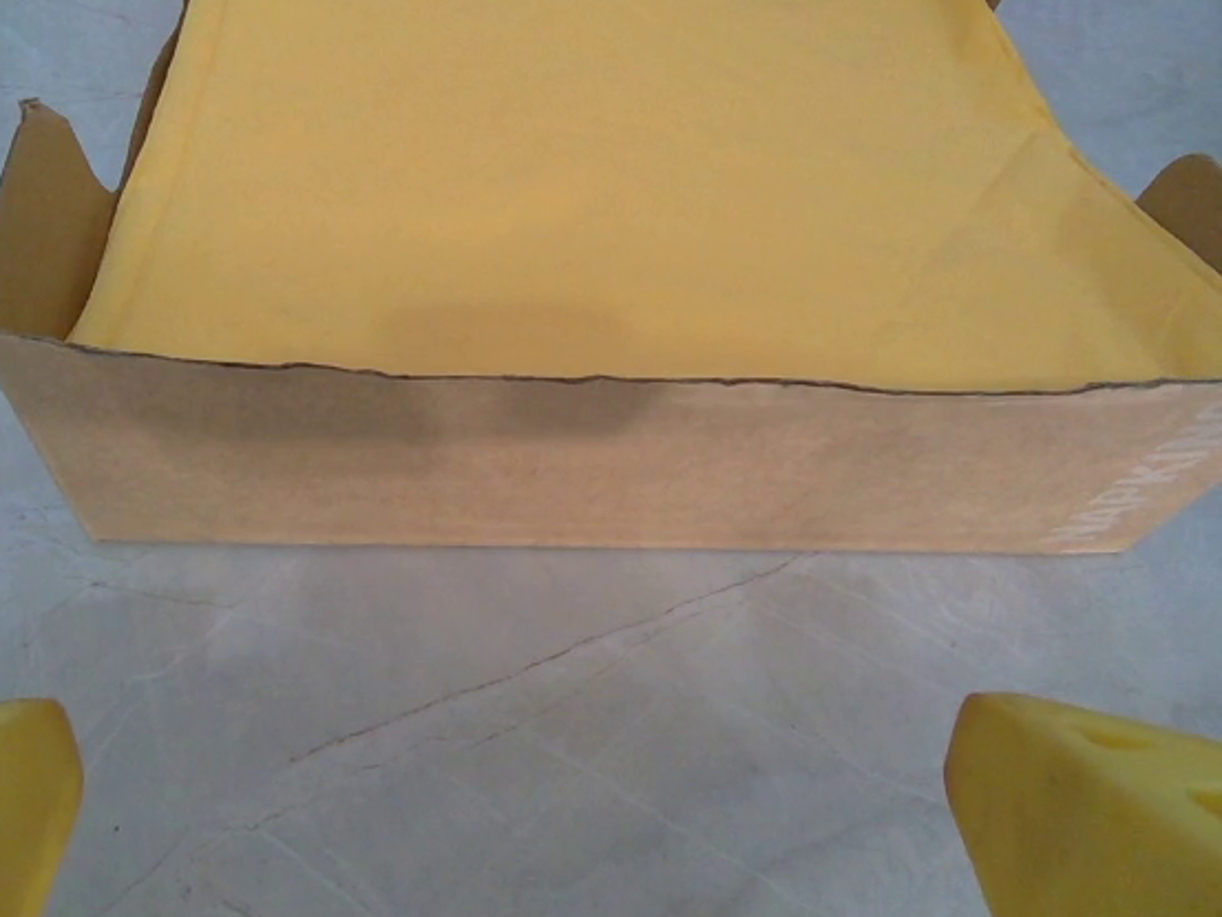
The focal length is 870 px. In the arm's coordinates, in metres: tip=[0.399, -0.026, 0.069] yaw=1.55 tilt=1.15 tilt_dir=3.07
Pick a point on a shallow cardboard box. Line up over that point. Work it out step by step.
Shallow cardboard box: pixel (582, 462)
Spot straight below the gripper: (472, 861)
Offset right in the picture: about 0.013 m
Offset up in the picture: about 0.049 m
Picture right, in the arm's axes = (cos(yaw), sin(yaw)) = (cos(1.55), sin(1.55)) = (0.021, 1.000)
Picture up, in the arm's axes = (-sin(yaw), cos(yaw)) = (-1.000, 0.021)
Move = offset right * picture right + offset up * picture up = 0.013 * (0.021, 1.000) + 0.049 * (-1.000, 0.021) = (-0.049, 0.014) m
Target = tip + move = (0.399, -0.026) + (-0.049, 0.014) = (0.350, -0.012) m
Length of the move = sqrt((-0.049)^2 + 0.014^2) = 0.051 m
Lined up already (within 0.02 m)? 0.051 >= 0.02, so no
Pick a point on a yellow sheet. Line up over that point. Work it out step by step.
Yellow sheet: pixel (582, 153)
Spot straight below the gripper: (472, 861)
Offset right in the picture: about 0.019 m
Offset up in the picture: about 0.136 m
Picture right, in the arm's axes = (cos(yaw), sin(yaw)) = (cos(1.55), sin(1.55)) = (0.021, 1.000)
Picture up, in the arm's axes = (-sin(yaw), cos(yaw)) = (-1.000, 0.021)
Move = offset right * picture right + offset up * picture up = 0.019 * (0.021, 1.000) + 0.136 * (-1.000, 0.021) = (-0.136, 0.022) m
Target = tip + move = (0.399, -0.026) + (-0.136, 0.022) = (0.263, -0.004) m
Length of the move = sqrt((-0.136)^2 + 0.022^2) = 0.138 m
Lined up already (within 0.02 m)? 0.138 >= 0.02, so no
